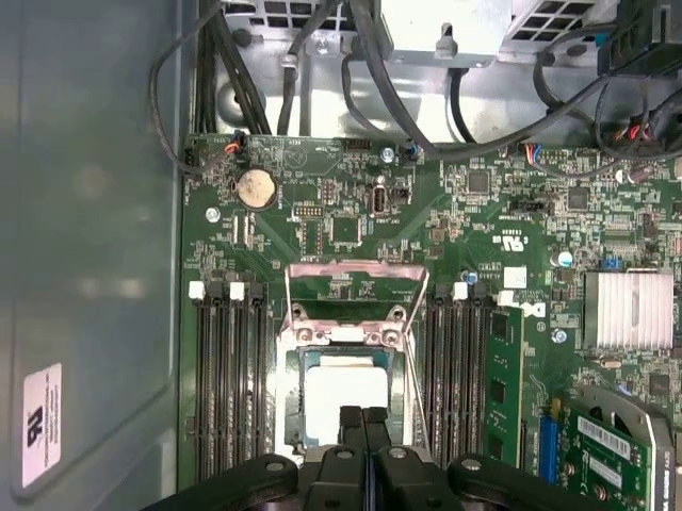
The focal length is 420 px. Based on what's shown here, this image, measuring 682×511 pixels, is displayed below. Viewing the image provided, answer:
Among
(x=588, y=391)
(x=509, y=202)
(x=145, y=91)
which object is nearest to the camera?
(x=145, y=91)

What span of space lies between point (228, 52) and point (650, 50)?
201mm

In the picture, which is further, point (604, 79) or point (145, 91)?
point (604, 79)

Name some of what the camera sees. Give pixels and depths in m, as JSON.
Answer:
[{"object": "upright card", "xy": [501, 384], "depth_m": 0.216}, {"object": "finned silver heatsink", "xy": [634, 309], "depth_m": 0.231}, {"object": "cpu cover", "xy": [357, 275], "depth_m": 0.227}, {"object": "case wall", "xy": [86, 213], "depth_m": 0.138}]

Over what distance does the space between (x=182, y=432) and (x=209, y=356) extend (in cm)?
4.4

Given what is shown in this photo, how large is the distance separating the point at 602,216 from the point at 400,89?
13.7 cm

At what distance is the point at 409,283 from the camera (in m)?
0.233

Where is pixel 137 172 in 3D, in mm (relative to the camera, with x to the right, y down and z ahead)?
(-85, -37, 177)

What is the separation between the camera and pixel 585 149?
23.9 centimetres

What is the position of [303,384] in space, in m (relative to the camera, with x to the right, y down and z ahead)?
(-0.019, 0.067, 0.226)

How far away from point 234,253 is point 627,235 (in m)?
0.222

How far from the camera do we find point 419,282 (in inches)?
9.16

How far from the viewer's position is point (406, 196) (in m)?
0.228

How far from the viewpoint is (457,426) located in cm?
23.3

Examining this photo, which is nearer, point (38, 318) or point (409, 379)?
point (38, 318)

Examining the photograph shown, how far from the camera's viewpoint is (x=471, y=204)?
236 mm

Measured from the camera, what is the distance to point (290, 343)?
0.748ft

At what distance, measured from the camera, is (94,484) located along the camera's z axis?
14.8cm
